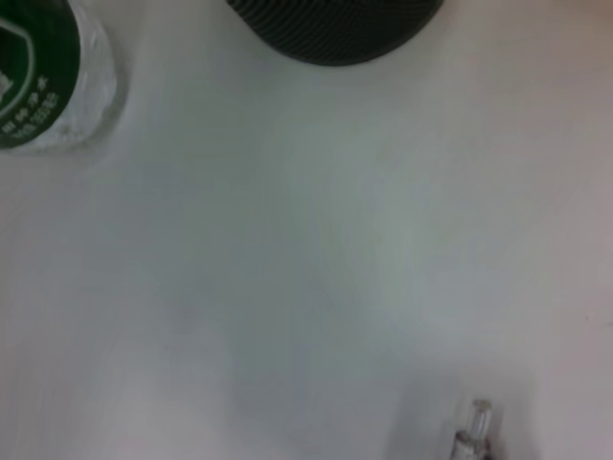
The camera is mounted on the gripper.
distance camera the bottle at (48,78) Around 170 millimetres.
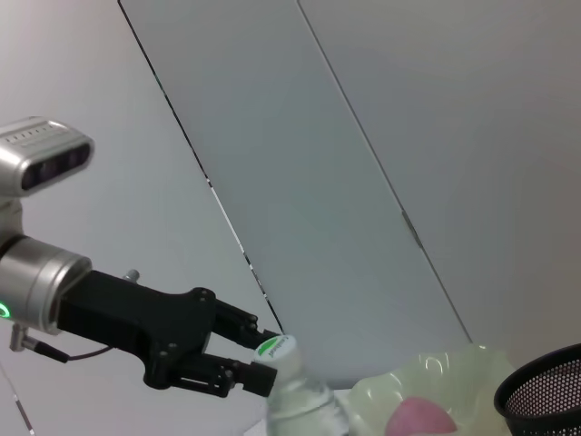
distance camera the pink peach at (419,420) Around 486 millimetres.
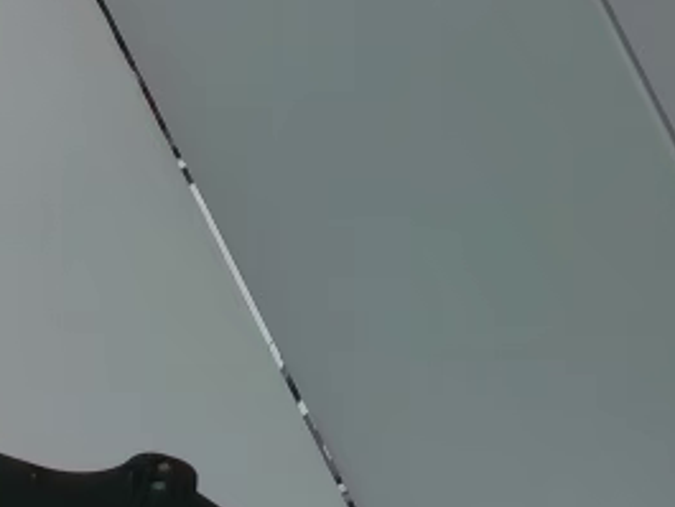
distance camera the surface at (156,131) Around 967 millimetres.
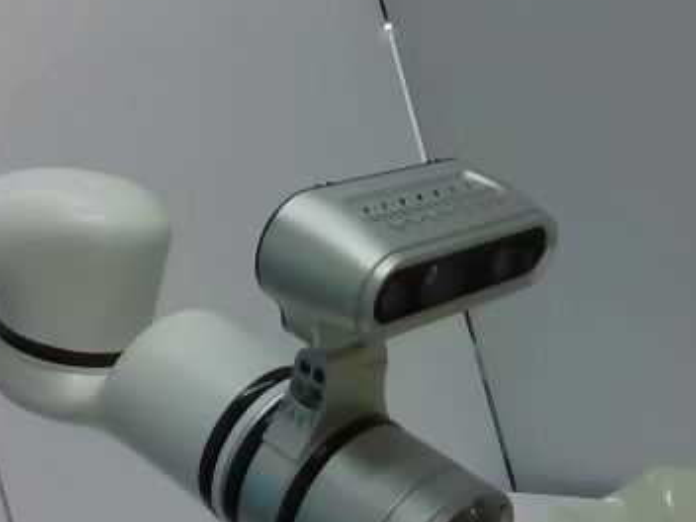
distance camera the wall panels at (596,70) Around 793 millimetres.
